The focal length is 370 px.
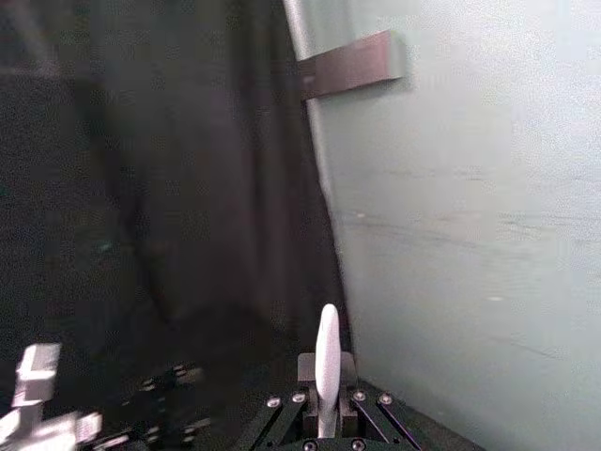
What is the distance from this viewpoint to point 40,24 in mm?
680

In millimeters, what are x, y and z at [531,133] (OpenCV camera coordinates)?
(369, -147, 582)

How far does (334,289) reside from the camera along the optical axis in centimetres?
101.3

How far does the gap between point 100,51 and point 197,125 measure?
0.234m

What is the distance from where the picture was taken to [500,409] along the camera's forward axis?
78.2cm

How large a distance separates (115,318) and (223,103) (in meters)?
0.561

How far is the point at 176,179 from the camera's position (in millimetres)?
864

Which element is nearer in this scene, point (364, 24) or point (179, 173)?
point (364, 24)

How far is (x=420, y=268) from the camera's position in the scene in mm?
831

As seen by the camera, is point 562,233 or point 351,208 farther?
point 351,208

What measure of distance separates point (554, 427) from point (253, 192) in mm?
806

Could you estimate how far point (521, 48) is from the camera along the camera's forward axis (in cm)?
55.8

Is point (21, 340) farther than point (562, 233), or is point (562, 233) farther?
point (21, 340)

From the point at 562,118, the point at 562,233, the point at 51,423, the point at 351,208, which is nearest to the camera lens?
the point at 51,423

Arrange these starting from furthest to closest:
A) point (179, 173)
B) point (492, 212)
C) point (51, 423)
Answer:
point (179, 173) → point (492, 212) → point (51, 423)

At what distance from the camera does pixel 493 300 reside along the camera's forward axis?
72.0cm

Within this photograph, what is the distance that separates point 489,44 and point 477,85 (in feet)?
0.209

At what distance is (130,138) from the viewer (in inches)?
31.39

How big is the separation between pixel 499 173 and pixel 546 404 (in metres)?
0.455

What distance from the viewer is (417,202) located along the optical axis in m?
0.783

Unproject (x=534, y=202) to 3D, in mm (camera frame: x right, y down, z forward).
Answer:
(390, -40, 610)

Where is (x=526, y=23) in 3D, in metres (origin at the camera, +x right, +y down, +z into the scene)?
(0.337, -0.301, 0.545)

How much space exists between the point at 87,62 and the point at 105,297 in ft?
1.634
